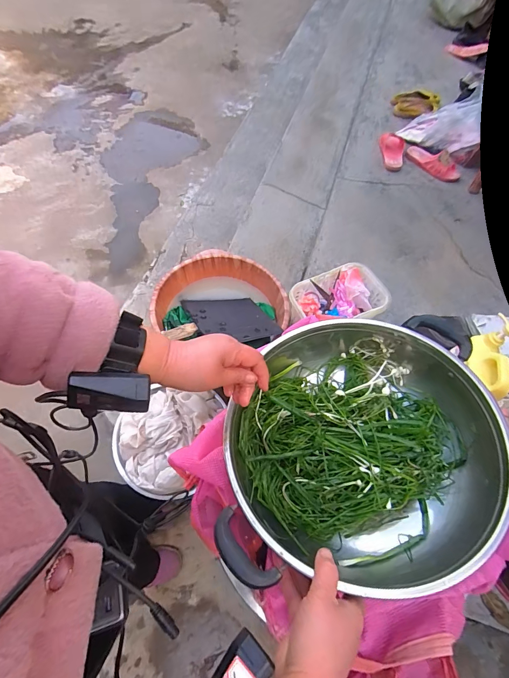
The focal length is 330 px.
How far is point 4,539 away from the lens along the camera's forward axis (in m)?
0.18

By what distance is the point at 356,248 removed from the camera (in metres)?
1.09

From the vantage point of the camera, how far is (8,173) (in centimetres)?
176.3

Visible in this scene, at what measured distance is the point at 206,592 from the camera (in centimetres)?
99.7

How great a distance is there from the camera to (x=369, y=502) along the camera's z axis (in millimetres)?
418

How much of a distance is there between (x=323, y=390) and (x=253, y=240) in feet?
3.03

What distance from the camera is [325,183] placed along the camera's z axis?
4.493 ft

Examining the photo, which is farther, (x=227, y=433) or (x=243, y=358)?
(x=227, y=433)

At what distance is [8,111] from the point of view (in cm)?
201.9

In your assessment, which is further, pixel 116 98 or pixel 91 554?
pixel 116 98

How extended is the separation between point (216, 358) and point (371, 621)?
0.41m

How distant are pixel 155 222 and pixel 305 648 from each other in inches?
67.94

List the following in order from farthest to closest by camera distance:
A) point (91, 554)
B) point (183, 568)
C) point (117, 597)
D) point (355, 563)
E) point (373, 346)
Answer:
point (183, 568) > point (373, 346) > point (355, 563) > point (117, 597) > point (91, 554)

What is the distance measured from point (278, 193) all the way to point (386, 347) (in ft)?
3.64

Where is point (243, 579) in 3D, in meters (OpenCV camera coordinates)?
(-0.010, 0.238, 0.330)

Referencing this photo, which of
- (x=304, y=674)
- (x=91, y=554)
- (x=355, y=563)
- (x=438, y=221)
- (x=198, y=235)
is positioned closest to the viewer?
(x=91, y=554)

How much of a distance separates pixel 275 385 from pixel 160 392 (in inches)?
22.02

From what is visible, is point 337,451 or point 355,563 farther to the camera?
point 337,451

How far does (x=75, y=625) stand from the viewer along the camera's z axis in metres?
0.21

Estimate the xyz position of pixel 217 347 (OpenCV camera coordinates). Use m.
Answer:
(-0.040, 0.009, 0.364)

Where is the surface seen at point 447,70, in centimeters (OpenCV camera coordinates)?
(96.4, -134.1, 166.2)

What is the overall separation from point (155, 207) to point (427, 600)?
1.87 meters

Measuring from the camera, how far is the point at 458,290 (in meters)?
1.02
